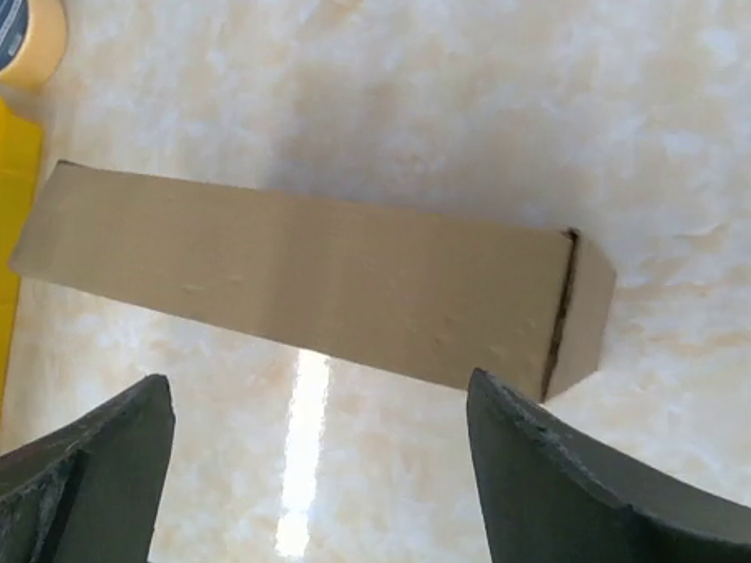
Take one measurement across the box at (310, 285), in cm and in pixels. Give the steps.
Actual span ≈ 5.9 cm
Edges: (302, 347), (323, 199)
Span in pixels = √((323 − 302)² + (347 − 199)²) = 149 px
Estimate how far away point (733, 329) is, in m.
0.346
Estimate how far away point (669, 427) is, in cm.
35.9
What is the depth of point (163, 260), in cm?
28.3
